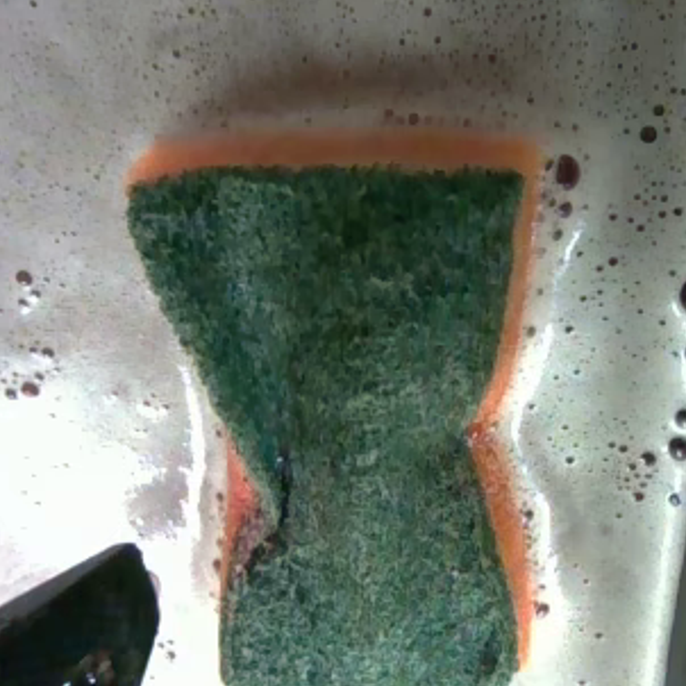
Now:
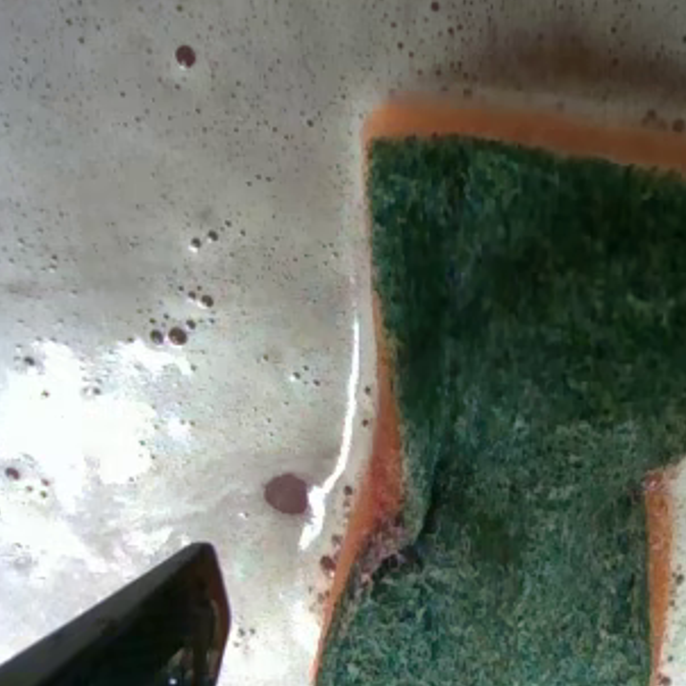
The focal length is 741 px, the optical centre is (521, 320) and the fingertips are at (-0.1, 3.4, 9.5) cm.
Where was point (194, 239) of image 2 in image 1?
[20, 300]
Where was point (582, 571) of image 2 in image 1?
[418, 523]
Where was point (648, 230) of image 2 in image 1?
[372, 220]
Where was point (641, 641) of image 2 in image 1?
[492, 574]
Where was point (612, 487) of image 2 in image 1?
[425, 445]
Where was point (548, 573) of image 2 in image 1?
[380, 530]
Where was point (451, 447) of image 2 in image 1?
[285, 438]
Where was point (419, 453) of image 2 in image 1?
[251, 449]
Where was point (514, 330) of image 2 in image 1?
[295, 326]
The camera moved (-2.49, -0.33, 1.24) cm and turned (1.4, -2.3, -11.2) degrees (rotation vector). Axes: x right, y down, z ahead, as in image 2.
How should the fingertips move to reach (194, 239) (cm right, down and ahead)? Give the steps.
Same point in image 1: (20, 300)
Lens distortion: small
With the camera's turn undone = (20, 300) rotated by (-1.4, 2.3, 11.2) degrees = (74, 227)
Parallax in x = 74 - 194 = -120 px
Pixels from centre = 74 - 521 = -447 px
Depth = (focal length * move right - pixels from centre * move ahead) / parallax = (741 * (-2.49) - (-447) * 1.24) / (-120) = (-1845.09 - (-554.28)) / (-120) = -1290.81 / (-120) = 10.8 cm
Right of the camera = (x - centre x) * depth / focal length = (194 - 521) * 10.8 / 741 = -4.8 cm
Down from the camera = (y - centre y) * depth / focal length = (239 - 320) * 10.8 / 741 = -1.2 cm
Offset = (right, down, depth) - fingertips = (-4.8, -1.2, 10.8) - (-0.1, 3.4, 9.5) = (-4.7, -4.6, 1.3) cm
Would the fingertips close on that exact spot? no
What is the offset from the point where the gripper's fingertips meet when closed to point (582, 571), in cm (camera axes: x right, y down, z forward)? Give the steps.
Same point in image 1: (418, 523)
Lens distortion: small
With the camera's turn undone = (418, 523) rotated by (-1.4, 2.3, 11.2) degrees = (408, 520)
Parallax in x = 408 - 582 = -174 px
Pixels from centre = 408 - 521 = -113 px
Depth = (focal length * move right - pixels from centre * move ahead) / parallax = (741 * (-2.49) - (-113) * 1.24) / (-174) = (-1845.09 - (-140.12)) / (-174) = -1704.97 / (-174) = 9.8 cm
Right of the camera = (x - centre x) * depth / focal length = (582 - 521) * 9.8 / 741 = 0.8 cm
Down from the camera = (y - centre y) * depth / focal length = (571 - 320) * 9.8 / 741 = 3.3 cm
Offset = (right, down, depth) - fingertips = (0.8, 3.3, 9.8) - (-0.1, 3.4, 9.5) = (0.9, -0.1, 0.3) cm
Would the fingertips close on that exact spot? yes
